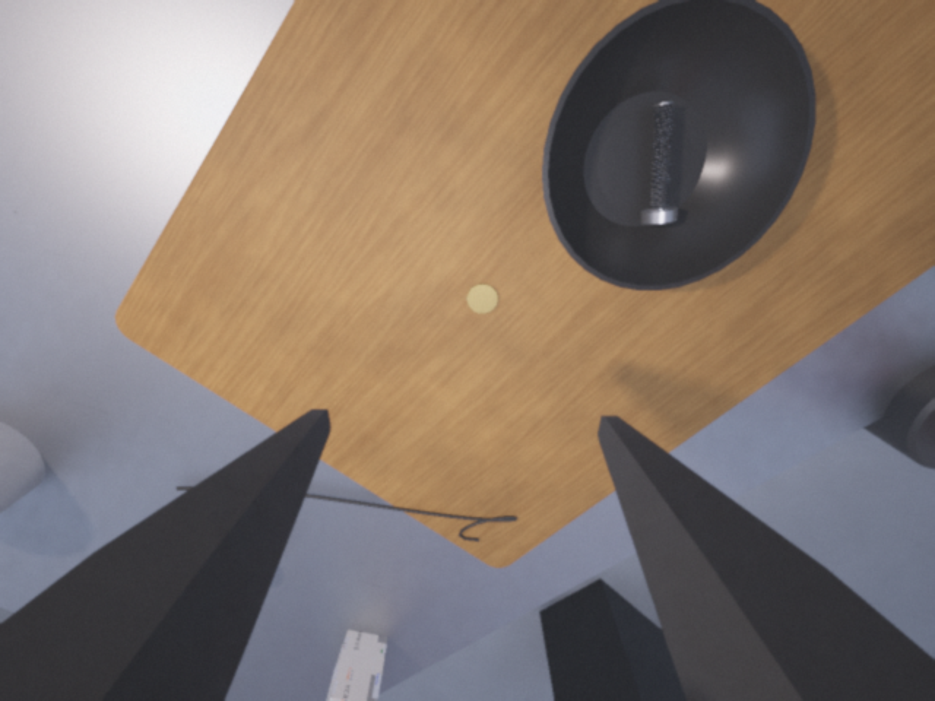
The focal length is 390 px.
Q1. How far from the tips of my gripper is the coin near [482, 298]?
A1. 6 in

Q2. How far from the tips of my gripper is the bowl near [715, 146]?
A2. 9 in

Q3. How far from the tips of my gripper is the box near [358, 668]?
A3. 16 in

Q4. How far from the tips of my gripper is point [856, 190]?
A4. 11 in

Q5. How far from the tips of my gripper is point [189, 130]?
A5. 9 in

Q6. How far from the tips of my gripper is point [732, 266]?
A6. 9 in

